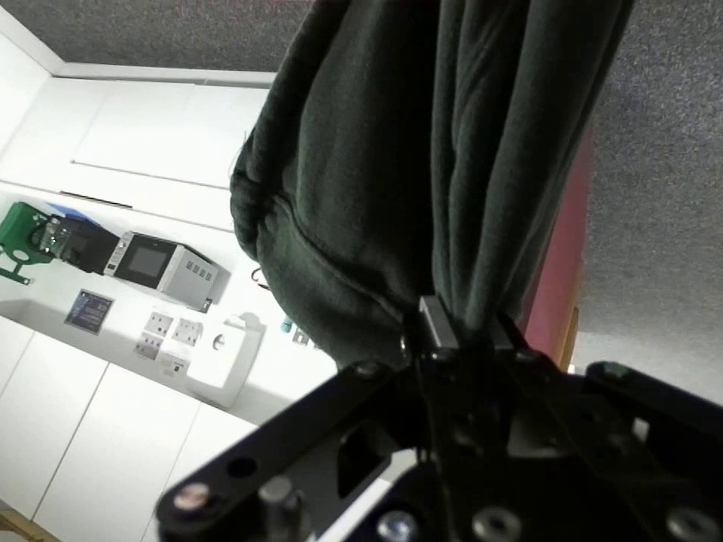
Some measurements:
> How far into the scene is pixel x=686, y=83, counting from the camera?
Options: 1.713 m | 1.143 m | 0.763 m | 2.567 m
1.713 m
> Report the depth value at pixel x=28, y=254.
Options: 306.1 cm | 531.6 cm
306.1 cm
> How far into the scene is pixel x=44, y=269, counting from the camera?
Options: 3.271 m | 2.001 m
3.271 m
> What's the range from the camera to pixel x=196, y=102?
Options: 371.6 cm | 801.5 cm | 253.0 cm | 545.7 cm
253.0 cm
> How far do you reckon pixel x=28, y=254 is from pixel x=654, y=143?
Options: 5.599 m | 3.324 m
3.324 m
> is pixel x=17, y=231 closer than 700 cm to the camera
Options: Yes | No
Yes
